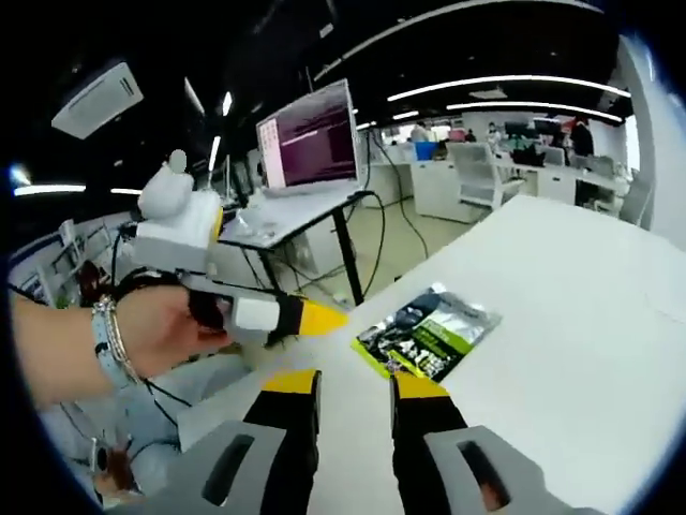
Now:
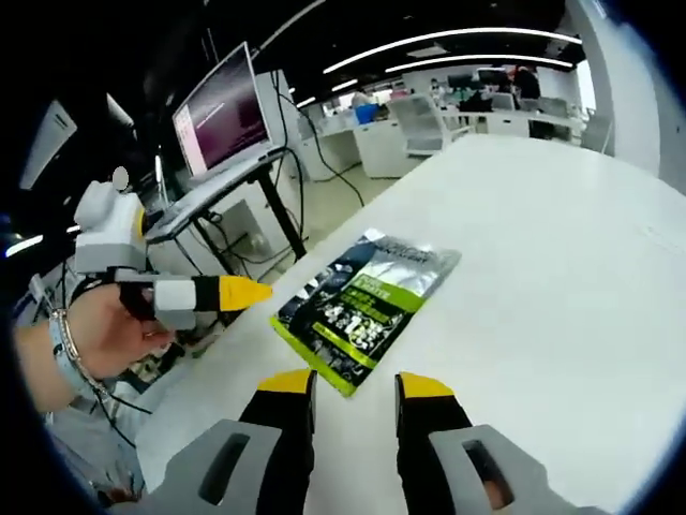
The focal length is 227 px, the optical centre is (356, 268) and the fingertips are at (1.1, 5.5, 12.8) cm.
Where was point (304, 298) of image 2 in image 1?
[382, 330]
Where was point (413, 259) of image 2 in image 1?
[467, 314]
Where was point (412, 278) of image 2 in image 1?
[465, 329]
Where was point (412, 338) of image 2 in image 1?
[461, 372]
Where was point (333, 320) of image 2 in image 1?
[406, 350]
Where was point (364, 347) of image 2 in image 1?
[429, 373]
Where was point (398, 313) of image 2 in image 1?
[453, 353]
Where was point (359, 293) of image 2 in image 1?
[427, 333]
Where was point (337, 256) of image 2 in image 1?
[409, 301]
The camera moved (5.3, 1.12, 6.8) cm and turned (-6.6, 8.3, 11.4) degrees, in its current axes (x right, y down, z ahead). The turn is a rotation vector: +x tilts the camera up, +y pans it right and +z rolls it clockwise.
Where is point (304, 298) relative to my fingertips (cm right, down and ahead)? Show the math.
Same point in image 1: (382, 330)
Lens distortion: small
Without the rotation = (382, 330) rotated by (6.6, -8.3, -11.4) degrees = (358, 299)
Shift in x = 358 - 304 = 54 px
Pixels from centre = 358 - 356 = 2 px
Depth = (focal length * move right - pixels from centre * move ahead) / shift = (227 * 5.3 - 2 * 6.8) / 54 = (1203.1 - 13.6) / 54 = 1189.5 / 54 = 22.0 cm
Right of the camera ≈ -5.2 cm
Down from the camera ≈ 3.0 cm
From the fingertips = (right, down, depth) - fingertips = (-5.2, 3.0, 22.0) - (1.1, 5.5, 12.8) = (-6.3, -2.5, 9.2) cm
If I closed now, would that point be between the fingertips? no
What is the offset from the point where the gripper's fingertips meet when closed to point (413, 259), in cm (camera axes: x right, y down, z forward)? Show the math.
Same point in image 1: (467, 314)
Lens distortion: too large to triangulate
Estimated depth ≈ 21.5 cm
Right of the camera = (x - centre x) * depth / focal length = (413 - 356) * 21.5 / 227 = 5.4 cm
Down from the camera = (y - centre y) * depth / focal length = (259 - 268) * 21.5 / 227 = -0.9 cm
From the fingertips = (right, down, depth) - fingertips = (5.4, -0.9, 21.5) - (1.1, 5.5, 12.8) = (4.3, -6.4, 8.7) cm
If I closed now, would that point be between the fingertips? no
